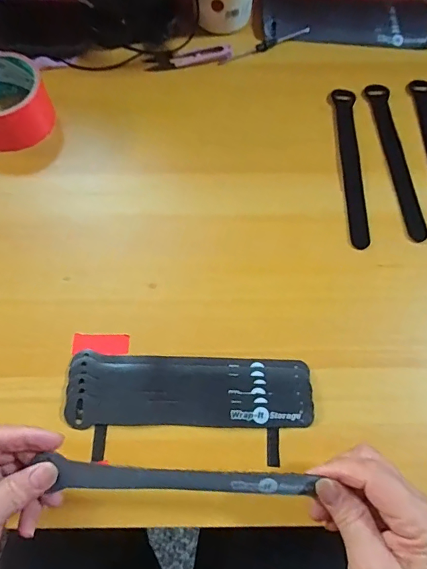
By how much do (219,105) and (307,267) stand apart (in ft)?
0.699

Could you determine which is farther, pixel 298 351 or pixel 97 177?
pixel 97 177

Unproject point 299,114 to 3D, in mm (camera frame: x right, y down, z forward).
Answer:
(92, -184, 479)

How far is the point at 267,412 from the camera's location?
351 mm

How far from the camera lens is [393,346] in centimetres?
38.6

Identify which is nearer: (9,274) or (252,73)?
(9,274)

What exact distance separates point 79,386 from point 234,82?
1.205 feet

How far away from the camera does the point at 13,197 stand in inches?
16.91

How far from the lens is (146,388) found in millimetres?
361

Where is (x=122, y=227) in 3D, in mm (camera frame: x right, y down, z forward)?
(-88, -55, 422)

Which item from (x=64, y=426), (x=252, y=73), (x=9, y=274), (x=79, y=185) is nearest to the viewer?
(x=64, y=426)

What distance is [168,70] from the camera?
19.99 inches

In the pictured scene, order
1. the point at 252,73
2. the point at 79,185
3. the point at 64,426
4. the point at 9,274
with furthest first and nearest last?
the point at 252,73 → the point at 79,185 → the point at 9,274 → the point at 64,426

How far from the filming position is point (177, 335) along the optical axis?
38.0cm

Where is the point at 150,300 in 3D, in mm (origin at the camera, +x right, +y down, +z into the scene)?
(-57, 14, 393)

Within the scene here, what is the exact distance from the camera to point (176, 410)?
356 mm

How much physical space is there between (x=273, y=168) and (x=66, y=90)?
9.89 inches

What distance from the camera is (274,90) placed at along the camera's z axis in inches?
19.36

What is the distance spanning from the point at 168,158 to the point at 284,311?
0.666 feet

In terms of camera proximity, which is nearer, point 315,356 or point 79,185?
point 315,356

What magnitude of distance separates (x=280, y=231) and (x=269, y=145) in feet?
0.336

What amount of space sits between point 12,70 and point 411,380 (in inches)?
19.92

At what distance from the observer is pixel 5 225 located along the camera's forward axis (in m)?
0.412
